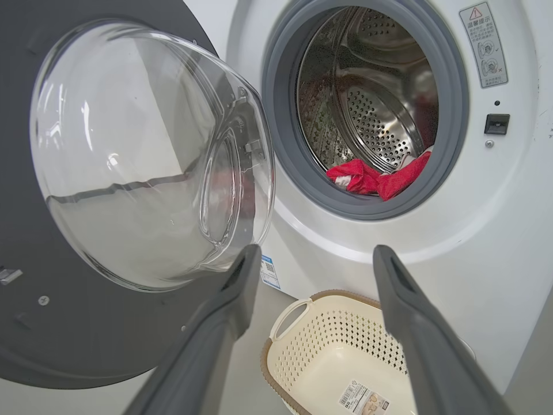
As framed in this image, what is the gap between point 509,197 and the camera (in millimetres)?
298

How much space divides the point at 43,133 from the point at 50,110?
19 millimetres

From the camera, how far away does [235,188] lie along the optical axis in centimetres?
38.6

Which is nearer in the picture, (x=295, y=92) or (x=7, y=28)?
(x=7, y=28)

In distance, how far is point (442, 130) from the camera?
1.100 ft

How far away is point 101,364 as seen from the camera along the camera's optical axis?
0.876ft

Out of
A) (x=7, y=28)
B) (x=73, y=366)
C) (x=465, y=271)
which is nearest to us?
(x=7, y=28)

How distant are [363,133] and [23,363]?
82.3cm

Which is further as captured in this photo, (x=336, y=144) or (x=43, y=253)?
(x=336, y=144)

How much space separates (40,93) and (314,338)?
56.7 cm

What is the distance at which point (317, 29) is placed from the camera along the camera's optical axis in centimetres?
46.7

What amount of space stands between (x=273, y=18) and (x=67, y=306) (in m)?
0.45

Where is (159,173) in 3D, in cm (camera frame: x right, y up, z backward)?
(-11.6, 3.3, -30.0)

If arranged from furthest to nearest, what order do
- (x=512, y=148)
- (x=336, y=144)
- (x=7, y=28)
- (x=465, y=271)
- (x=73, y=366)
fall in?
(x=336, y=144)
(x=465, y=271)
(x=512, y=148)
(x=73, y=366)
(x=7, y=28)

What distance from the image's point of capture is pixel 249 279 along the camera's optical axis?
3.55 inches

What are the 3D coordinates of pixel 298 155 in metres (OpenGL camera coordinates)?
(0.044, 0.102, -0.575)

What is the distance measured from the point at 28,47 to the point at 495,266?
520 mm

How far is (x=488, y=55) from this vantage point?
27.9 cm

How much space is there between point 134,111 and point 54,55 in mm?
67

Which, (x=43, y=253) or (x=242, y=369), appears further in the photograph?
(x=242, y=369)

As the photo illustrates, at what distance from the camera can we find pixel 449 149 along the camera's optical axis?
0.34 meters

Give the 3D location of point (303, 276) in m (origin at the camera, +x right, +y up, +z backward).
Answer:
(0.063, -0.163, -0.655)

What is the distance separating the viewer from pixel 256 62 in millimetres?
503
